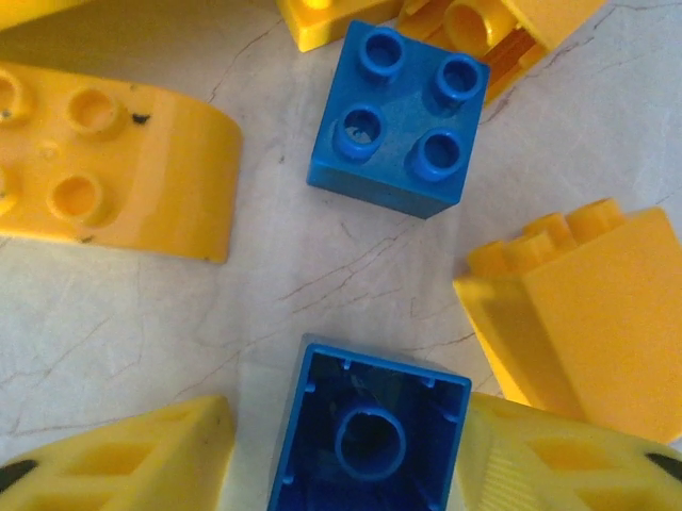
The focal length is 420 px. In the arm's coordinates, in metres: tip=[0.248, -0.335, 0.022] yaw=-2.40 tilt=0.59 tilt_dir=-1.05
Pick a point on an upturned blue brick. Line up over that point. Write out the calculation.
Upturned blue brick: pixel (370, 439)
Where the gripper would land: (338, 415)
Offset right in the image ≈ 0.005 m
Offset up in the image ≈ -0.003 m
Image right, in the arm's axes = (cos(yaw), sin(yaw)) = (cos(-2.40), sin(-2.40)) = (-0.737, -0.675)
Image up, in the arm's axes = (-sin(yaw), cos(yaw)) = (0.675, -0.737)
Move = offset right × image right + offset up × image up = 0.005 × (-0.737, -0.675) + (-0.003) × (0.675, -0.737) = (-0.006, -0.001) m
New position = tip + move = (0.248, -0.335) + (-0.006, -0.001) = (0.242, -0.336) m
Distance to move = √((-0.006)² + (-0.001)²) = 0.006 m
Lined up before moving (within 0.02 m)? 0.006 < 0.02, so yes
